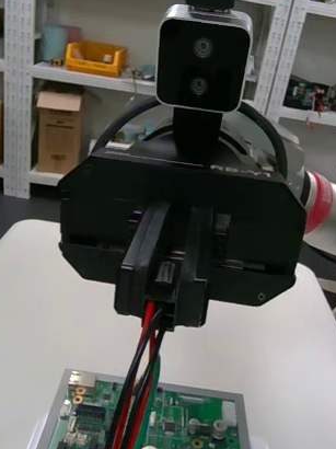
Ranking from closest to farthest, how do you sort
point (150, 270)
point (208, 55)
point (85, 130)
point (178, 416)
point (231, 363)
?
1. point (150, 270)
2. point (208, 55)
3. point (178, 416)
4. point (231, 363)
5. point (85, 130)

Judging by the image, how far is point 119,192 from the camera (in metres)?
0.209

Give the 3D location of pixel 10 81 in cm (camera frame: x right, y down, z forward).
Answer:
(-86.4, -78.6, 236.5)

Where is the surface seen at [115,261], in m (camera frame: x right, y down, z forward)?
(-0.026, 0.018, 0.216)

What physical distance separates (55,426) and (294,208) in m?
0.322

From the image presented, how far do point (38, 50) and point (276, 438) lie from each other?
2427mm

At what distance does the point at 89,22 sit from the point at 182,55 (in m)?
2.636

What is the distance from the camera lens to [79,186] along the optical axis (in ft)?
0.689

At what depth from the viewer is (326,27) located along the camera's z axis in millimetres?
2541

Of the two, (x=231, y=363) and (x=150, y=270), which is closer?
(x=150, y=270)

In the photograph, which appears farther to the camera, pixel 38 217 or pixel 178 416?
pixel 38 217

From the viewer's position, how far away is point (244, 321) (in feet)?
2.723

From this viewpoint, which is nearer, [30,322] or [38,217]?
[30,322]

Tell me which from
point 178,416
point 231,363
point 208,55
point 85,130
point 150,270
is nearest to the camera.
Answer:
point 150,270

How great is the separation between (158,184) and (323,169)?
2807 mm

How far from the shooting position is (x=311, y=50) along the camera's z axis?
260.4 centimetres

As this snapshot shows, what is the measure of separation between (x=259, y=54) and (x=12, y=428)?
227.7 centimetres

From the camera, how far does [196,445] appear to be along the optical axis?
1.301 feet

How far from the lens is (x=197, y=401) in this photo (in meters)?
0.440

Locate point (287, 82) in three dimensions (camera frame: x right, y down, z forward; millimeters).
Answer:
(657, -782, 2334)

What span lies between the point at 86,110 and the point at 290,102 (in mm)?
1225

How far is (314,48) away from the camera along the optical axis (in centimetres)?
259.7

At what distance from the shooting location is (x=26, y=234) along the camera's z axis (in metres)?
1.006
